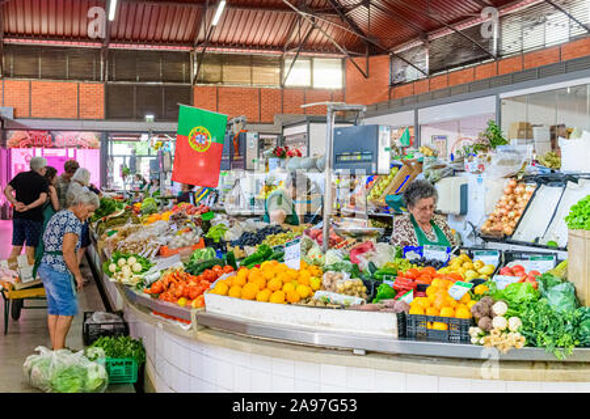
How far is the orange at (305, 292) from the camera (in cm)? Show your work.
Endpoints: (296, 291), (313, 291)
Physical span ~ 8.7 cm
Span in pixels = 313 - 296 = 17 px
Focal length ~ 660 px
Distance = focal length * physical span / span in pixels = 660 * 8.7 / 17 = 337.8 cm
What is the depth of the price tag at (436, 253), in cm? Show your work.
Endpoints: (422, 252), (450, 254)
Physical span ~ 16.8 cm
Span in pixels = sqrt((450 - 422)**2 + (254 - 252)**2) = 28 px
Distance = focal length * physical span / span in pixels = 660 * 16.8 / 28 = 396.0 cm
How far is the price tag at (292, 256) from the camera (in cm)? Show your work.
Endpoints: (296, 240), (295, 269)
Physical span ~ 16.6 cm
Span in pixels = sqrt((296 - 295)**2 + (269 - 240)**2) = 29 px
Distance = focal length * physical span / span in pixels = 660 * 16.6 / 29 = 377.8 cm
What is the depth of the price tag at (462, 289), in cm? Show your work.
Endpoints: (453, 299), (471, 282)
Physical span ~ 10.5 cm
Span in pixels = sqrt((471 - 453)**2 + (299 - 282)**2) = 25 px
Distance = focal length * physical span / span in pixels = 660 * 10.5 / 25 = 277.2 cm
